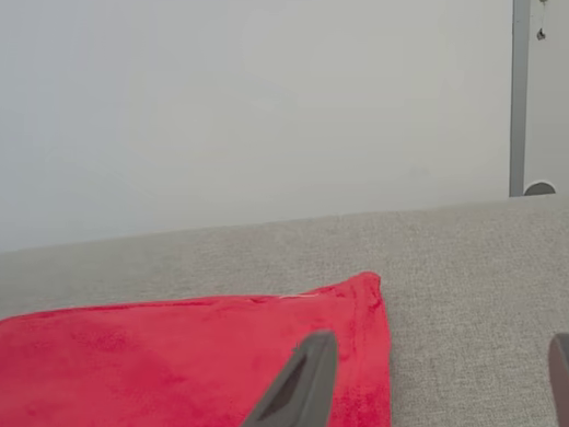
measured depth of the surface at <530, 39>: 0.551 m
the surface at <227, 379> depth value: 0.274 m
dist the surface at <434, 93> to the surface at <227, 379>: 0.421 m
